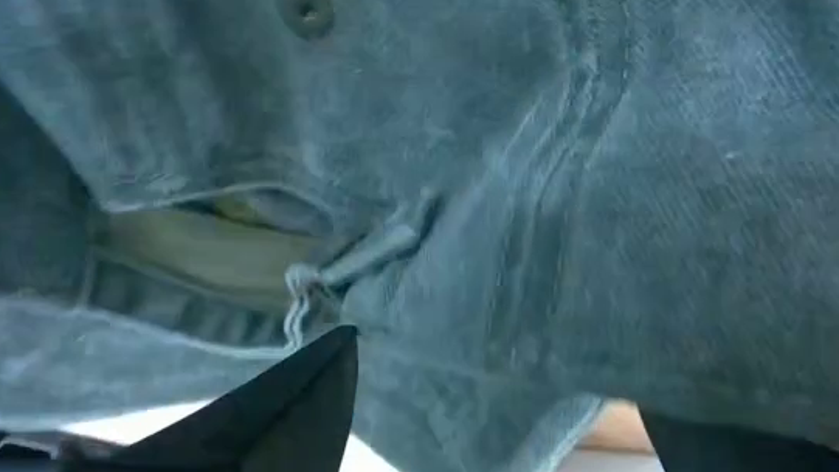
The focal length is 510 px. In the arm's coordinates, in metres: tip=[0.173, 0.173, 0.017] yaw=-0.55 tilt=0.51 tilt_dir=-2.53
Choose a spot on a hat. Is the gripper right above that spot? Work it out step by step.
Hat: pixel (613, 221)
Where the gripper would land: (505, 352)
Offset right in the picture ≈ 0.015 m
Offset up in the picture ≈ 0.034 m
Picture right, in the arm's axes = (cos(yaw), sin(yaw)) = (cos(-0.55), sin(-0.55)) = (0.853, -0.523)
Picture up, in the arm's axes = (-sin(yaw), cos(yaw)) = (0.523, 0.853)
Move = offset right × picture right + offset up × picture up = 0.015 × (0.853, -0.523) + 0.034 × (0.523, 0.853) = (0.031, 0.021) m
Target = tip + move = (0.173, 0.173) + (0.031, 0.021) = (0.204, 0.194) m
Length of the move = √(0.031² + 0.021²) = 0.037 m
Lined up (within 0.02 m)? 0.037 ≥ 0.02, so no
